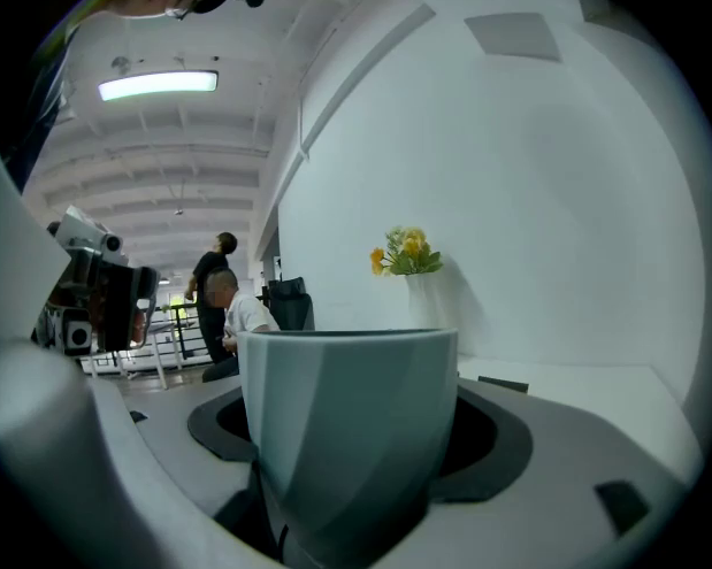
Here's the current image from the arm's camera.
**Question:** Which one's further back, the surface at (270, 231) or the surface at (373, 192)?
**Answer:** The surface at (270, 231) is further.

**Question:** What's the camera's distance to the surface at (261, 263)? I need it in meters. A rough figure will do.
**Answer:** 4.3 meters from the camera.

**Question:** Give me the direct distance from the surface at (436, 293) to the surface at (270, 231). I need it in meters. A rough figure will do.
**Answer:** Around 3.0 meters, point to point.

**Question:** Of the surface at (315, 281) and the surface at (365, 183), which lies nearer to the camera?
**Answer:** the surface at (365, 183)

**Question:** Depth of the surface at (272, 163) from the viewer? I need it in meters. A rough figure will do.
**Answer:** 2.0 meters from the camera.

